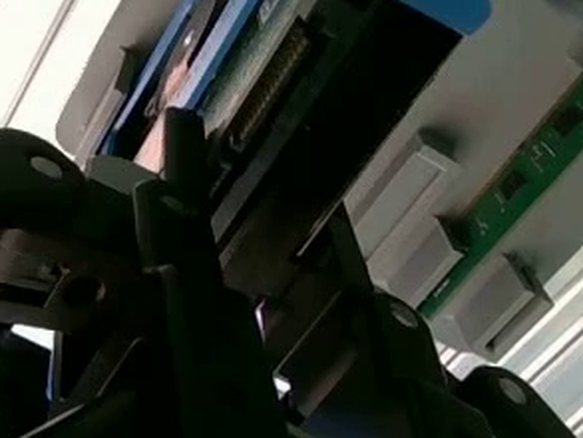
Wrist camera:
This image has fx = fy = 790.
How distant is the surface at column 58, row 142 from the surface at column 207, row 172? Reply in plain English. Taking depth into account, the surface at column 207, row 172 and the surface at column 58, row 142 are 177 millimetres apart.
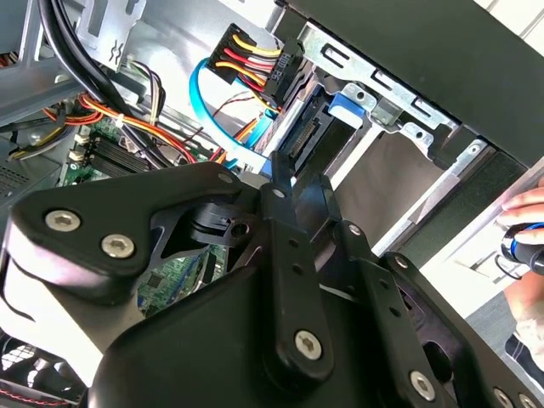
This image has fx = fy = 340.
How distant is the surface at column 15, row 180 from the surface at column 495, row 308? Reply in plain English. Taking depth into account, the surface at column 495, row 308 and the surface at column 15, row 180 are 2029 millimetres apart.
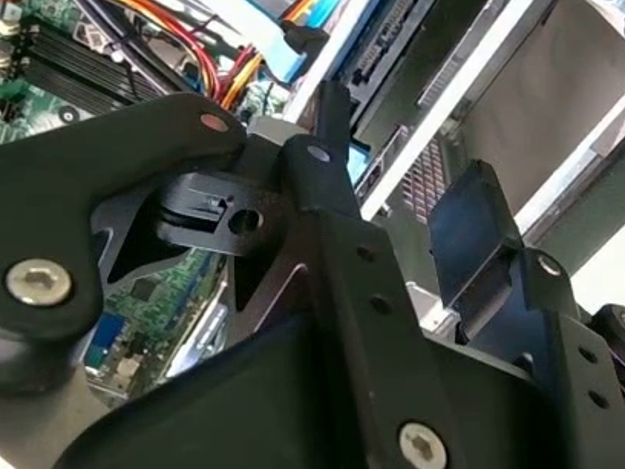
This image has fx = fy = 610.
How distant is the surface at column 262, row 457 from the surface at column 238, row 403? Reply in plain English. Taking depth into account, the surface at column 238, row 403 and the surface at column 262, row 457 are 7 millimetres apart.
